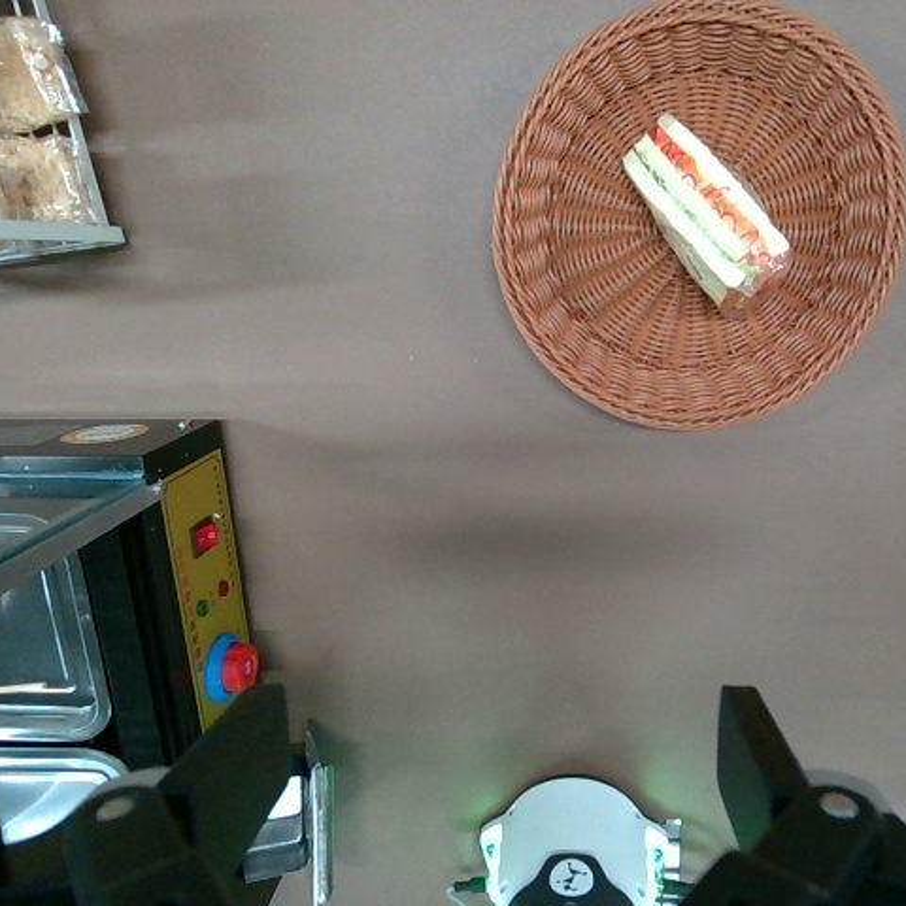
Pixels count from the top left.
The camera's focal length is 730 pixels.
[request] To separate the sandwich from the gripper, is it good advice to move the sandwich toward the camera image's right?
A: yes
B: no
[reply] A: yes
[request] To approach the sandwich from its side facing toward the gripper, should you come in from the left or right, in the camera's view?
A: left
B: right
[reply] A: left
